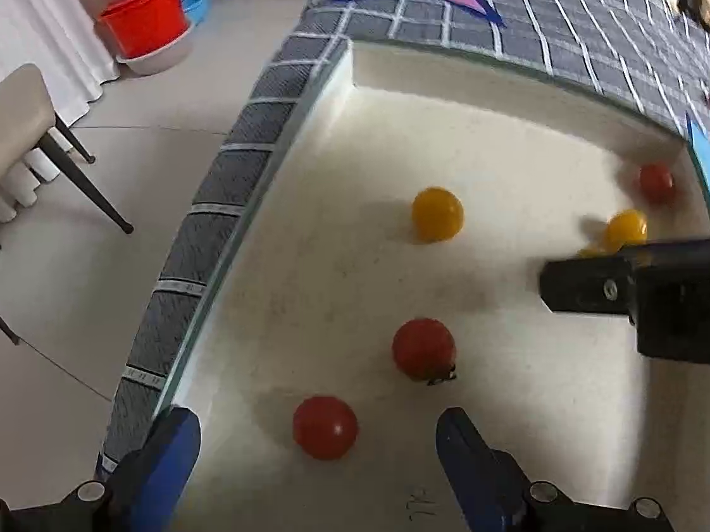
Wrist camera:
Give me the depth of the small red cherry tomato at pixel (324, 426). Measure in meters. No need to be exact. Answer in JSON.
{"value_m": 0.12}
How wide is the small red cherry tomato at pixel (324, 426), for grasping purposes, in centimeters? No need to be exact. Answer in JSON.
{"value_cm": 2}
